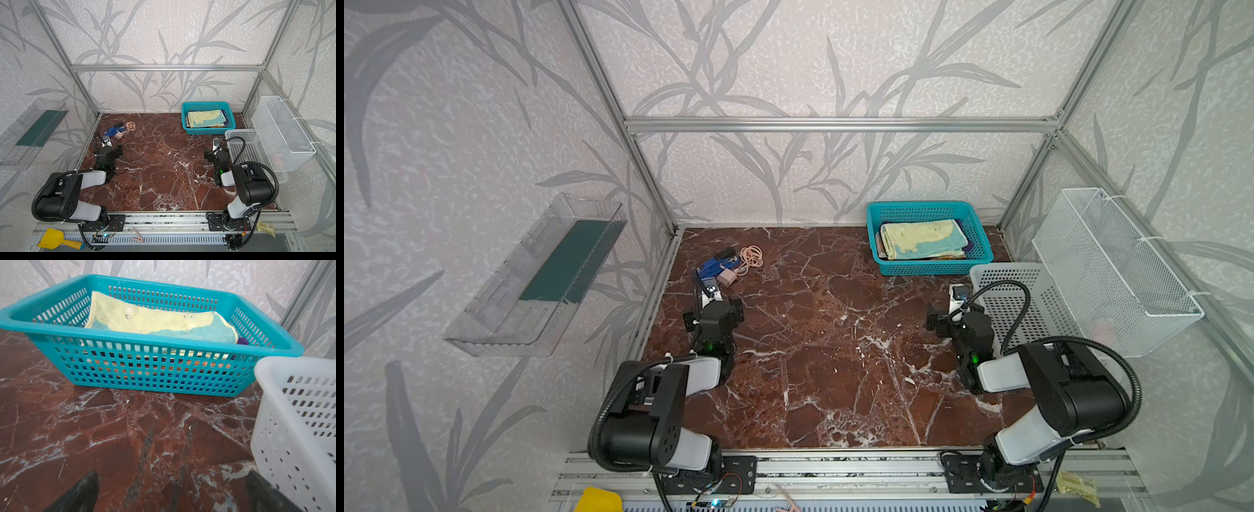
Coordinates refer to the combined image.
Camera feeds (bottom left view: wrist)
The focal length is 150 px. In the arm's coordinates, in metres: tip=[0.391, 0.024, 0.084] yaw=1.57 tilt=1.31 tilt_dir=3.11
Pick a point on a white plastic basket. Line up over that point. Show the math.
White plastic basket: pixel (321, 431)
Spot straight below the gripper: (161, 509)
Error right in the picture ≈ 0.205 m
Error up in the picture ≈ 0.074 m
Picture right, in the arm's axes = (cos(yaw), sin(yaw)) = (cos(1.57), sin(1.57)) = (0.001, 1.000)
Picture up, in the arm's axes = (-sin(yaw), cos(yaw)) = (-1.000, 0.001)
Move = error right · picture right + error up · picture up = 0.205 · (0.001, 1.000) + 0.074 · (-1.000, 0.001) = (-0.074, 0.205) m
Goal = tip + move = (0.391, 0.024) + (-0.074, 0.205) = (0.317, 0.229) m
Distance to move = √((-0.074)² + 0.205²) = 0.218 m
Lined up before the move (within 0.02 m)? 0.218 ≥ 0.02, so no
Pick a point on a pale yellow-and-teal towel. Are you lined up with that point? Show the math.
Pale yellow-and-teal towel: pixel (159, 321)
Spot straight below the gripper: (161, 509)
Error right in the picture ≈ -0.017 m
Error up in the picture ≈ 0.261 m
Picture right, in the arm's axes = (cos(yaw), sin(yaw)) = (cos(1.57), sin(1.57)) = (0.001, 1.000)
Picture up, in the arm's axes = (-sin(yaw), cos(yaw)) = (-1.000, 0.001)
Move = error right · picture right + error up · picture up = -0.017 · (0.001, 1.000) + 0.261 · (-1.000, 0.001) = (-0.261, -0.017) m
Goal = tip + move = (0.391, 0.024) + (-0.261, -0.017) = (0.130, 0.007) m
Distance to move = √((-0.261)² + (-0.017)²) = 0.262 m
Lined up (within 0.02 m)? 0.262 ≥ 0.02, so no
